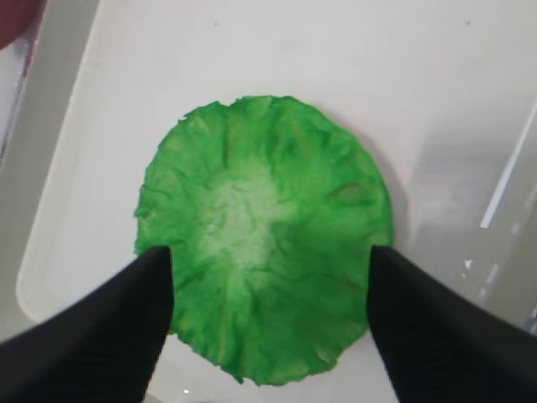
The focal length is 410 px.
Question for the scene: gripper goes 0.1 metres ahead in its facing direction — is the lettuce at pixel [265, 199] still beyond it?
No
